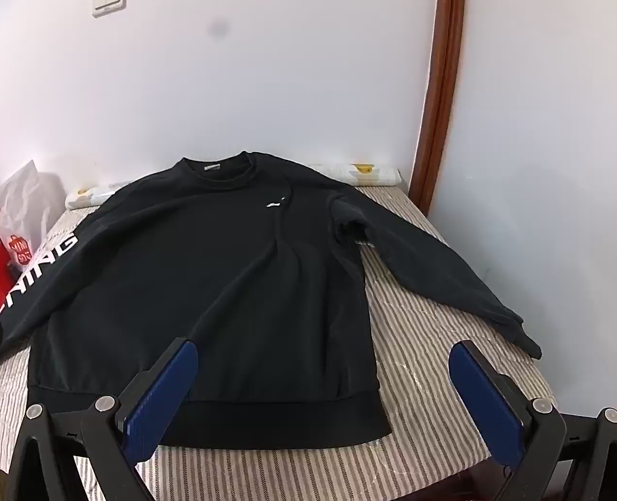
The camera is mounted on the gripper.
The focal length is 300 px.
Question: distance camera the black sweatshirt at (203, 294)
Roughly is fine.
Answer: About 400 mm.

Question: Give me the depth of the striped table at (414, 352). Roughly is fine.
Answer: About 350 mm.

Question: Estimate how far from the lens the spot at pixel (166, 481) is. Roughly is fine.
Answer: About 201 mm.

Question: If I'm looking through this camera, how far away is the spot at pixel (185, 34)? Roughly is fine.
Answer: About 520 mm.

Question: Estimate, in the real 3D scene, the distance from the spot at pixel (234, 6) to the black sweatshirt at (203, 294). Roughly is fine.
Answer: About 637 mm.

